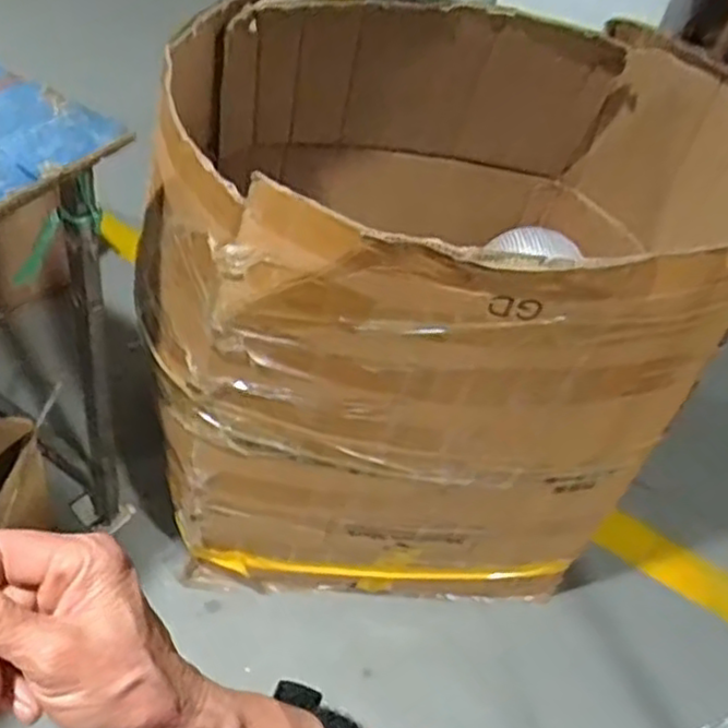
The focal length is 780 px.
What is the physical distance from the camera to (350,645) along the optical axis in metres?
1.223

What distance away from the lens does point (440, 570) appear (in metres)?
1.226

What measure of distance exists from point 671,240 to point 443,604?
0.695 m

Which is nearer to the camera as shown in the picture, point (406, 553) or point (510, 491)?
point (510, 491)

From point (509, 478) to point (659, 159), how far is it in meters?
0.601

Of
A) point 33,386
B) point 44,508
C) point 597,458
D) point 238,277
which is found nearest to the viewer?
point 238,277

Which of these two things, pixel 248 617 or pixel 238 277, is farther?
pixel 248 617

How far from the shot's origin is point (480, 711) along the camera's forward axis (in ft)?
4.077

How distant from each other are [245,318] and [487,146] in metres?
0.779

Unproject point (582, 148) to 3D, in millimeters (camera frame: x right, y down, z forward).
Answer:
(369, -363, 1428)

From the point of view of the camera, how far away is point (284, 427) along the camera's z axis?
961mm

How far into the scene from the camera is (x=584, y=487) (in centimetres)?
110.9

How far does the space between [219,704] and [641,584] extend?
1.292m

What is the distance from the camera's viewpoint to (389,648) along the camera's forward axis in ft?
4.068

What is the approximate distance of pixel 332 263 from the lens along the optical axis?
764 mm

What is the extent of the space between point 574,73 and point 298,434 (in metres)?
0.734

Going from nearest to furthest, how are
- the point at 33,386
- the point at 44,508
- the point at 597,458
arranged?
the point at 597,458
the point at 44,508
the point at 33,386

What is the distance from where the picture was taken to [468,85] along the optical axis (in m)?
1.336

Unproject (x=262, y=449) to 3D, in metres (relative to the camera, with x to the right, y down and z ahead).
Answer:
(-0.131, 0.110, 0.999)

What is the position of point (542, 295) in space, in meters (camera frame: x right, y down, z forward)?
(0.168, -0.063, 0.774)

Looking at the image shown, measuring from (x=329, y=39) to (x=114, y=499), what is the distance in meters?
0.783

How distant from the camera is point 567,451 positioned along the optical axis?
1007 mm

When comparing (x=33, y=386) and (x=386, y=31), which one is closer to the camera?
(x=386, y=31)
